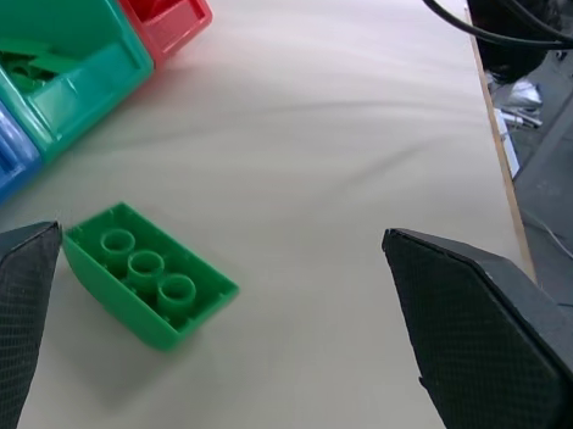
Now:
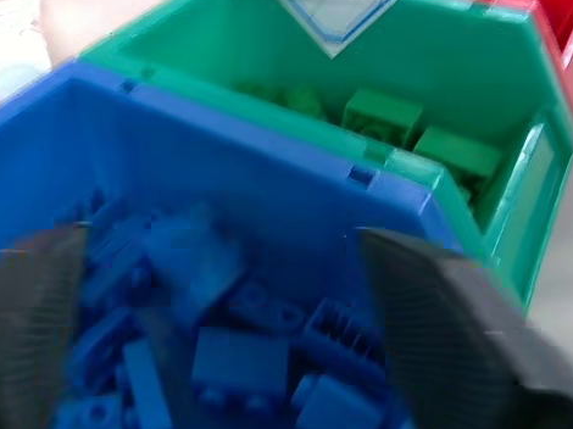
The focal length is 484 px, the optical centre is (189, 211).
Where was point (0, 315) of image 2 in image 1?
on the gripper
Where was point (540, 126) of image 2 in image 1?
[114, 46]
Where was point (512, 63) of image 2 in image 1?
[93, 5]
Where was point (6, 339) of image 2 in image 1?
on the gripper
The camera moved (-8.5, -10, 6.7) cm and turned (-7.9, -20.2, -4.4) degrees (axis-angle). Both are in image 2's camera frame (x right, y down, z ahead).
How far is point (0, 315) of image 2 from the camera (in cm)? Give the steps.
In image 1: it moves with the camera, so can't triangulate
Estimated depth ≈ 6.5 cm
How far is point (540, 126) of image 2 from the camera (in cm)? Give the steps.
In image 1: (114, 46)
Lens distortion: too large to triangulate
Estimated depth ≈ 20.0 cm
